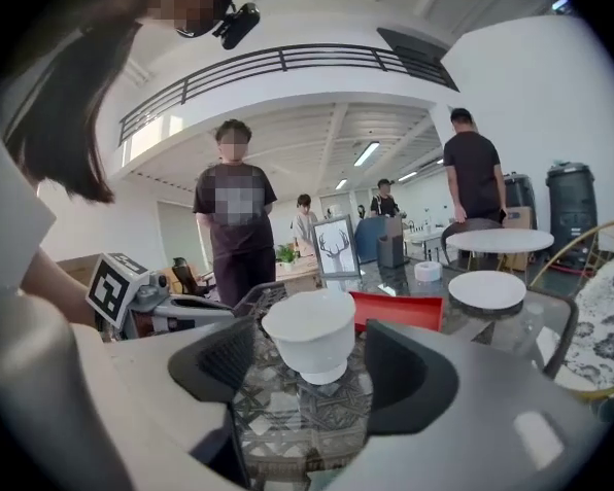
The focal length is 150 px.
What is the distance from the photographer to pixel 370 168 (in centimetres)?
458.9

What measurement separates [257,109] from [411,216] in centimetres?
555.3

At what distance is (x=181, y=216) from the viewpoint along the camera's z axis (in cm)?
353.1

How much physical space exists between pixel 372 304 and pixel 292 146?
3309 mm

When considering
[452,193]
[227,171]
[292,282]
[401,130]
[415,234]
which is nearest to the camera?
[292,282]

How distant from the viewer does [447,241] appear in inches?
22.04

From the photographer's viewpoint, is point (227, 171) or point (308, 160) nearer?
point (227, 171)

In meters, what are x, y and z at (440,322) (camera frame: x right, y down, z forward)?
(0.189, 0.111, 0.165)

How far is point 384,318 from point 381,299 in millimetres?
56

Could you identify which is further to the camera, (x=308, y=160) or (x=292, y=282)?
(x=308, y=160)

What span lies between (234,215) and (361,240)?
1.046 meters

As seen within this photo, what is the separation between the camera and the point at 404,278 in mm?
381

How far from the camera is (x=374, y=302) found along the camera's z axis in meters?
0.293

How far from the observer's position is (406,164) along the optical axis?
14.544 ft

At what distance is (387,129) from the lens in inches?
100.66

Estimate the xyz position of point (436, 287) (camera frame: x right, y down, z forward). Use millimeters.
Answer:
(287, 95, 278)

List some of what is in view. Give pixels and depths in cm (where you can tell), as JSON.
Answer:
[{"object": "white cup", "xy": [310, 330]}, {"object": "empty red tray", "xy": [400, 311], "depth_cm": 24.0}]

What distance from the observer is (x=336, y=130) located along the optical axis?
230.1 centimetres
